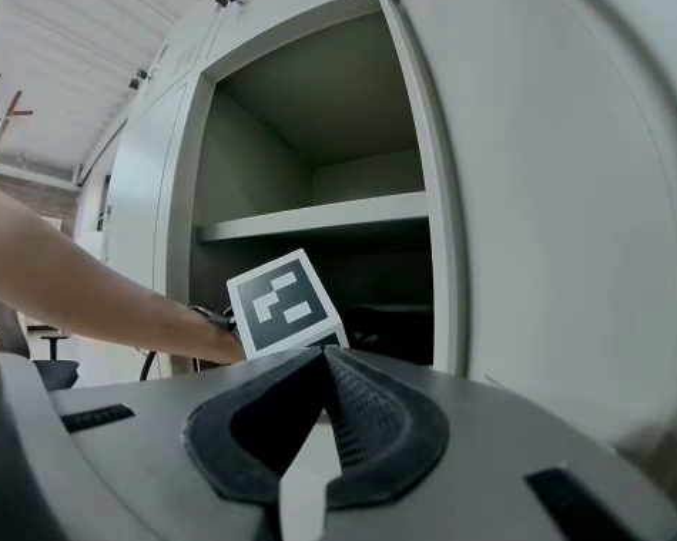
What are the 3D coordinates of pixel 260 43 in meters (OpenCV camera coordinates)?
(-0.089, -0.262, 0.159)

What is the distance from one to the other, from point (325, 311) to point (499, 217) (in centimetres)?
11.1

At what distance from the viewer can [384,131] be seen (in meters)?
0.40

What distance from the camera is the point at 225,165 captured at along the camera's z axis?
28.6cm

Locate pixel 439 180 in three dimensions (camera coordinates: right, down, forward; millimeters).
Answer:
(52, -45, 99)

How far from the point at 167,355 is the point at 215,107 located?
1.160 ft

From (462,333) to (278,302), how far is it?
0.11 meters

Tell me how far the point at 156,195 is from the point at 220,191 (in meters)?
0.10

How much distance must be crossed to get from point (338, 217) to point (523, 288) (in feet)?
0.47

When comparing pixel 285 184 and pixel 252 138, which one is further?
pixel 285 184

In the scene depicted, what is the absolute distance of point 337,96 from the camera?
293 millimetres

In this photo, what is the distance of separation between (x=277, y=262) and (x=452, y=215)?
0.401 feet

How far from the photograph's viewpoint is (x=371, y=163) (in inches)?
20.18

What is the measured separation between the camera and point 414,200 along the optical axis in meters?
0.16

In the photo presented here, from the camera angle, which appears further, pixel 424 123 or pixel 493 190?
pixel 424 123

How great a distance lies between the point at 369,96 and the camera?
0.29 meters

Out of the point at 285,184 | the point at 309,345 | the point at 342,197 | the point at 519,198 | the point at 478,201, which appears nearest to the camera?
the point at 519,198

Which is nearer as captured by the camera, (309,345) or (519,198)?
(519,198)

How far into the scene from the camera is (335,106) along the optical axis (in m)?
0.32

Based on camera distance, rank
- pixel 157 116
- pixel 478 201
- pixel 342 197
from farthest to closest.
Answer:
1. pixel 342 197
2. pixel 157 116
3. pixel 478 201

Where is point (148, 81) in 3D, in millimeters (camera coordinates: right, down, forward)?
(-430, -415, 268)

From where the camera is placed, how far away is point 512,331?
0.241ft

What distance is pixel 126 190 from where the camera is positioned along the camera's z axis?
0.798ft
